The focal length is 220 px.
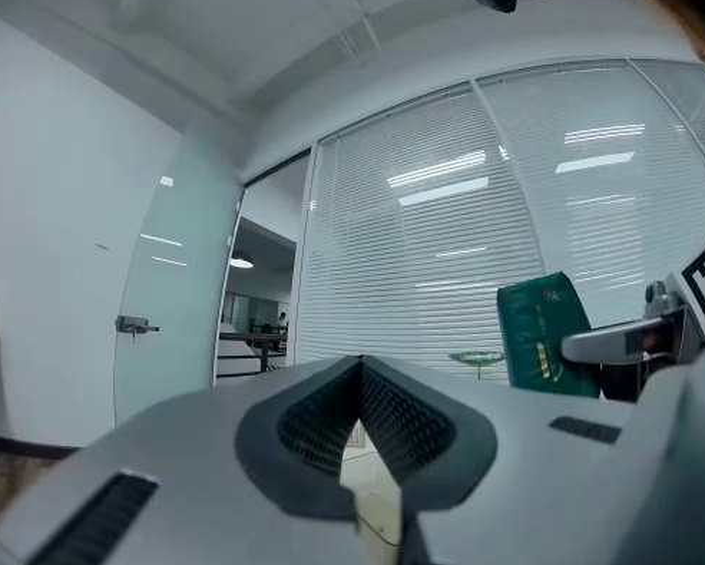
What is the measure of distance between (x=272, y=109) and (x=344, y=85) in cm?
111.6

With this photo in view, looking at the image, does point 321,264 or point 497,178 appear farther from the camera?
point 321,264

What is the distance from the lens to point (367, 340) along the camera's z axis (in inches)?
35.87

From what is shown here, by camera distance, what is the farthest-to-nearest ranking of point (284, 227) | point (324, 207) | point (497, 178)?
point (284, 227), point (324, 207), point (497, 178)

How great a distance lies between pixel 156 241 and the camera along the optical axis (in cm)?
119.9

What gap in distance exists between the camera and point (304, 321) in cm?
109.1

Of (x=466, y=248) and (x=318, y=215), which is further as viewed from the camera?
(x=318, y=215)

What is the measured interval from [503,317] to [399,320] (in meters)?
0.635

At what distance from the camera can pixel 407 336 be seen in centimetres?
83.2

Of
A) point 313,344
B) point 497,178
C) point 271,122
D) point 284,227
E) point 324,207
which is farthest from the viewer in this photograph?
point 284,227

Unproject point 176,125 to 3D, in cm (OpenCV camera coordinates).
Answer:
(-158.1, -132.9, 130.2)

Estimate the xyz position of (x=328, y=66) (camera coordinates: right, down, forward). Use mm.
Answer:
(-262, -2182, 1567)

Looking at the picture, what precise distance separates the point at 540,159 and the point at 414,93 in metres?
0.839

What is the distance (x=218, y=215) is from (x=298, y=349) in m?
1.351

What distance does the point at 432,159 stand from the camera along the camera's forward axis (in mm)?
921

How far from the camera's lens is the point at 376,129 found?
1.153 meters

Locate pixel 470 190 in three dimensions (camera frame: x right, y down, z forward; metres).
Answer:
(0.510, -0.388, 0.800)

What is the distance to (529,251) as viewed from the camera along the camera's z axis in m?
0.647

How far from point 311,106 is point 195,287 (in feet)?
5.974

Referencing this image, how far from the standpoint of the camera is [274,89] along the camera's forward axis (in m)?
1.789

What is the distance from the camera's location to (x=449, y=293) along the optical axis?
2.567ft

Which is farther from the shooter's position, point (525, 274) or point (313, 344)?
point (313, 344)

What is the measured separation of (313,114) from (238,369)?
265.5 cm
